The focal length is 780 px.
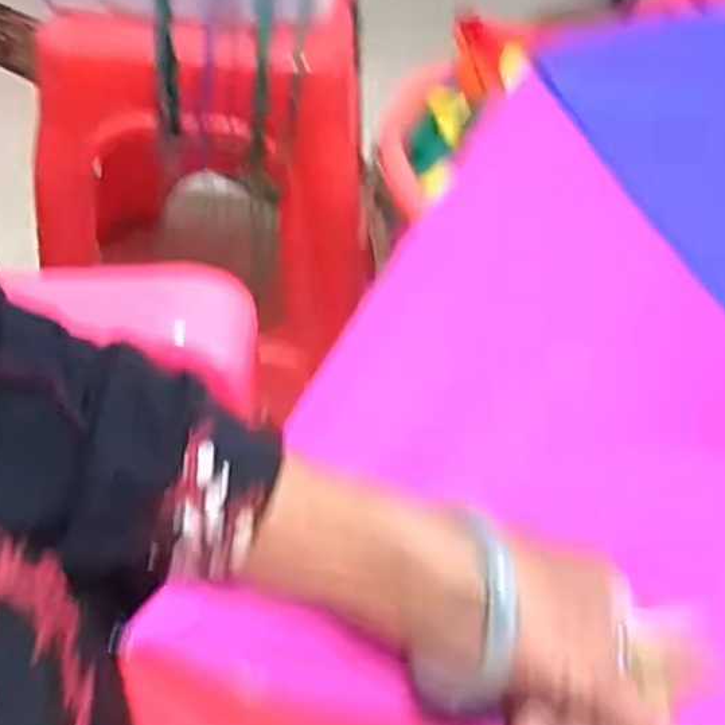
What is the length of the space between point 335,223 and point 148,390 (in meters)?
0.43

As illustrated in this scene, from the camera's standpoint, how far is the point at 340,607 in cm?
35.5

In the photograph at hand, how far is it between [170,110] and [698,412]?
459mm

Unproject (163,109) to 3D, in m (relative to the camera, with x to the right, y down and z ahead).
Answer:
(-0.180, -0.228, 0.659)

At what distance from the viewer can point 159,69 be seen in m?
0.64

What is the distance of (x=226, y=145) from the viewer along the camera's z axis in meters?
0.68

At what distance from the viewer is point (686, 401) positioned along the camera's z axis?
485 millimetres

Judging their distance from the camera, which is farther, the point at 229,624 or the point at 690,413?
the point at 690,413

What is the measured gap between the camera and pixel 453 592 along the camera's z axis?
0.35 meters

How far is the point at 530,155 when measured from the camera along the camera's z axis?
46.7cm

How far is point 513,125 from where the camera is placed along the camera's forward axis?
45.4cm

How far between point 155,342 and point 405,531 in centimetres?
13.7

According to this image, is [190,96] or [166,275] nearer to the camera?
[166,275]

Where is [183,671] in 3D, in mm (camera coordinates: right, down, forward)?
(-77, 121, 346)

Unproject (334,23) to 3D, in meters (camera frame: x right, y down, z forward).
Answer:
(-0.022, -0.287, 0.625)

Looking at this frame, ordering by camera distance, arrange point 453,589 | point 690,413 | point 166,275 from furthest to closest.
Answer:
point 690,413, point 166,275, point 453,589

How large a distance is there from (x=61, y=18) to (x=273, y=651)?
1.837 feet

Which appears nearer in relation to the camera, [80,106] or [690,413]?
[690,413]

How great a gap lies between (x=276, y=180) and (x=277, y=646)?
17.63 inches

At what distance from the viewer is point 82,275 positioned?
39.5cm

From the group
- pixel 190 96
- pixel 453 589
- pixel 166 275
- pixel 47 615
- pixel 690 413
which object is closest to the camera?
pixel 47 615

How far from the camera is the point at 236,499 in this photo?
32.9 cm

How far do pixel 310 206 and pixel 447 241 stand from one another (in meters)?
0.30
